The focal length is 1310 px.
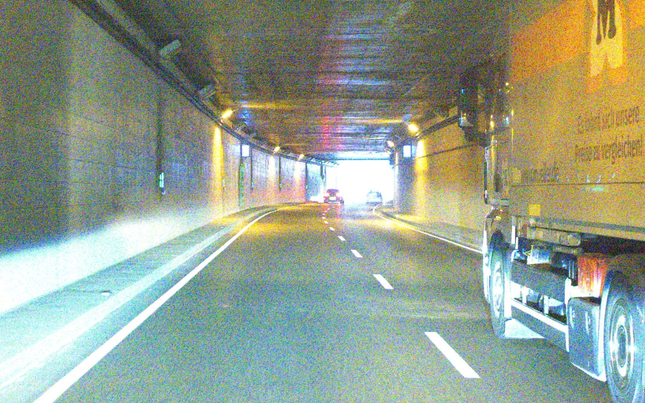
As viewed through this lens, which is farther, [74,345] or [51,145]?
[51,145]

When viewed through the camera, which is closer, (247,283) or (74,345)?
(74,345)

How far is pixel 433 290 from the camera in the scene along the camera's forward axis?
62.7 ft

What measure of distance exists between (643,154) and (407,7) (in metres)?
15.5

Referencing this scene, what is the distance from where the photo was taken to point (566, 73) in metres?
10.0

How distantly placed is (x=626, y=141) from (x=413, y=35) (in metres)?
19.2

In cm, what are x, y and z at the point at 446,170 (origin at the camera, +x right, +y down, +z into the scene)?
(531, -130, 5631)

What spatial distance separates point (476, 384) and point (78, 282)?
7.73 metres

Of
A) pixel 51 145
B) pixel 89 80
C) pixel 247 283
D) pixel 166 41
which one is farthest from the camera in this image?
pixel 166 41

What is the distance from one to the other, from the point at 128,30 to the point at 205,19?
3591 mm

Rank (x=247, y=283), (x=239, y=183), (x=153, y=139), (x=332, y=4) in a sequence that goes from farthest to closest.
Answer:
(x=239, y=183) → (x=153, y=139) → (x=332, y=4) → (x=247, y=283)

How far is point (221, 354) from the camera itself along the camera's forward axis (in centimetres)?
1171

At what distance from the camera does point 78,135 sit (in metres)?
16.7

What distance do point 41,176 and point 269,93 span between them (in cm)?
3008

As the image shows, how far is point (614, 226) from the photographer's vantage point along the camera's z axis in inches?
341

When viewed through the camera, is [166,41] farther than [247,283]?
Yes

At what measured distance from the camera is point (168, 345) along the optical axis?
40.5 feet

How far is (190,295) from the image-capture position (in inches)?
698

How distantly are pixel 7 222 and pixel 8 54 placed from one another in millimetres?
1628

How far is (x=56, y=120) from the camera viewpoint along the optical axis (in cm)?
1526

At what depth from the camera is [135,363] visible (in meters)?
11.0

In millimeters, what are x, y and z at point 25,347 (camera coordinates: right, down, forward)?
(-2421, 1187, 10686)

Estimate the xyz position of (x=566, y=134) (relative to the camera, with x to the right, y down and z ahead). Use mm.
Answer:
(1879, -515, 10123)
